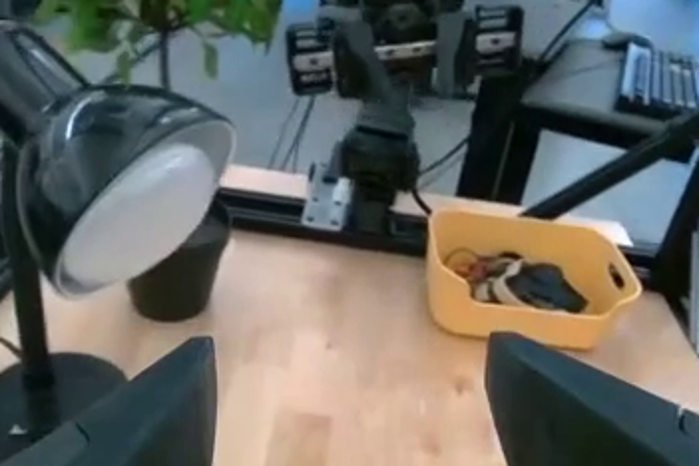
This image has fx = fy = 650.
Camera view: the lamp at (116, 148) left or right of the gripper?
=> left
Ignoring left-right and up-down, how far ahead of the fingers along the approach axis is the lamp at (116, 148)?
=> 21.0cm
